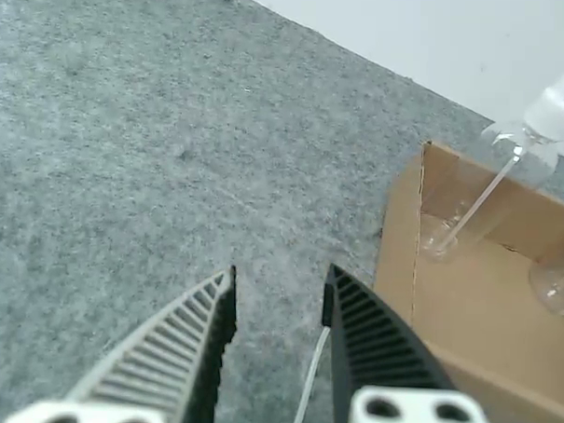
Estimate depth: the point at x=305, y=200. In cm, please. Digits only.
30.0
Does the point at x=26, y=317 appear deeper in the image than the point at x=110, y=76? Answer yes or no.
No.
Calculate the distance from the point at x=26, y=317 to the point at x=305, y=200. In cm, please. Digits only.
17.9
